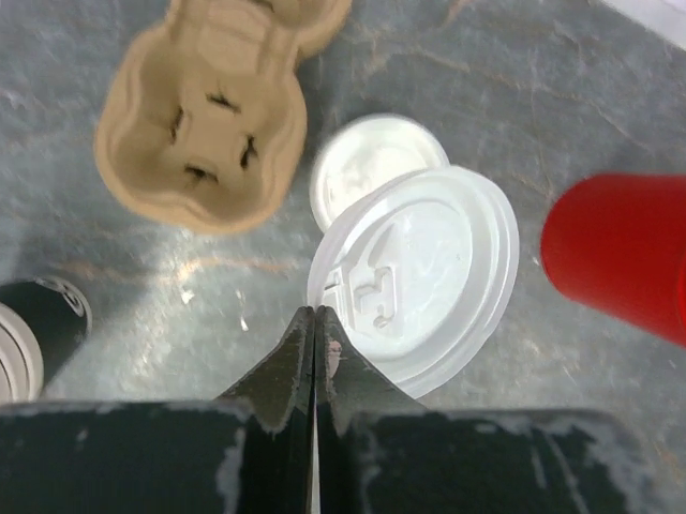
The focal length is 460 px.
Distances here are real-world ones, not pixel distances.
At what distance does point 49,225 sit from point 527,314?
1.212ft

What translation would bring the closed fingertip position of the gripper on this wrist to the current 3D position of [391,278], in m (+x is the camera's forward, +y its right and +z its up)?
(-0.002, 0.024, 0.012)

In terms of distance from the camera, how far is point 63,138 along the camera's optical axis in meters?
0.310

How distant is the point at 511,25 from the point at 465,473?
14.66 inches

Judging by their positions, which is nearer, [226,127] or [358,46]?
[226,127]

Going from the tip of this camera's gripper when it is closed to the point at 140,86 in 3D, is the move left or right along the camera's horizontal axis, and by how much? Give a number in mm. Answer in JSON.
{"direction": "left", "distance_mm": 99}

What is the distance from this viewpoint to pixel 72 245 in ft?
1.064

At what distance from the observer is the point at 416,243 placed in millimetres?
145

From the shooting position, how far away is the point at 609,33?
1.137 ft

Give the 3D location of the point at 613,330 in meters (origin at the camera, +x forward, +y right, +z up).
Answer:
(0.392, 0.224, -0.061)

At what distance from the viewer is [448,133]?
34.4 centimetres

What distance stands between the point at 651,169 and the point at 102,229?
1.374 ft

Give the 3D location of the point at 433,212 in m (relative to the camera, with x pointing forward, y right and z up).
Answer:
(0.143, 0.027, 0.014)

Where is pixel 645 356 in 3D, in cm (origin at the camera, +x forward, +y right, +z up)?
(40.0, 25.6, -8.4)

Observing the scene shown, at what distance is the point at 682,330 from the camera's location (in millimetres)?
252

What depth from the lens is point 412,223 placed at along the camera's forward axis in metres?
0.143

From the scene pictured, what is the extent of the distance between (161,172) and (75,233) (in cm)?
10.3

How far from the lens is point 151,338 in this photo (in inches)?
13.55

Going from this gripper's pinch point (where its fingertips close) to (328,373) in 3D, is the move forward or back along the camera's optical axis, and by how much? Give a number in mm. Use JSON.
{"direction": "back", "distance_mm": 57}

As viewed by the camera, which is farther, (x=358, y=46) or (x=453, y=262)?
(x=358, y=46)

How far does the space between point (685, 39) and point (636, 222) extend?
0.177m

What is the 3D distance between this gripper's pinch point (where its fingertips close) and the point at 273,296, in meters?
0.206

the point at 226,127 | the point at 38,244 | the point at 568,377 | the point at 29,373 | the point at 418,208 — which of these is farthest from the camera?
the point at 568,377

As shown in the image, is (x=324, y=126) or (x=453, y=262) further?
(x=324, y=126)

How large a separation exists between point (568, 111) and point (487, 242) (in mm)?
263

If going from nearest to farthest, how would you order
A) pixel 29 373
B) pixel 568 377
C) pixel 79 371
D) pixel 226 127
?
pixel 29 373 < pixel 226 127 < pixel 79 371 < pixel 568 377

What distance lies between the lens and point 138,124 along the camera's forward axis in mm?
250
